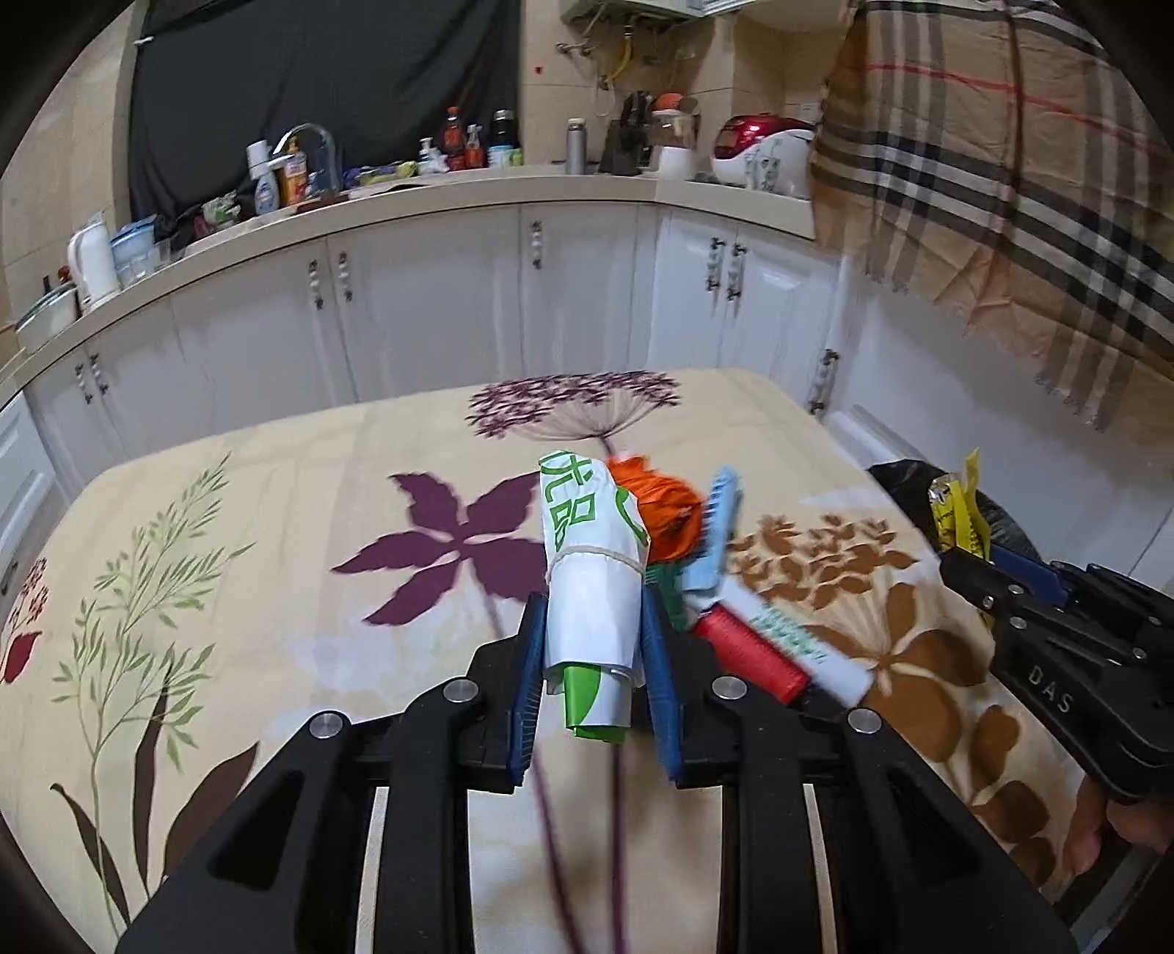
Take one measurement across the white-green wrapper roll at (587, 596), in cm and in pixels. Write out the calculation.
Physical size ≈ 2.4 cm
Edges: (548, 597), (642, 595)
Apparent size = √((642 − 548)² + (597 − 595)²) = 94 px
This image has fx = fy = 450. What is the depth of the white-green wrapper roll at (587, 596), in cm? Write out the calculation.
Depth = focal length × physical size / apparent size = 450 × 2.4 / 94 = 11.5 cm
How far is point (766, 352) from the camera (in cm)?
77.3
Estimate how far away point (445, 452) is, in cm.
29.0
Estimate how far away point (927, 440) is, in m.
0.492
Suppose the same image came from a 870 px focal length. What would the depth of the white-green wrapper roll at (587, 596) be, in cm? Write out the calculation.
Depth = focal length × physical size / apparent size = 870 × 2.4 / 94 = 22.2 cm
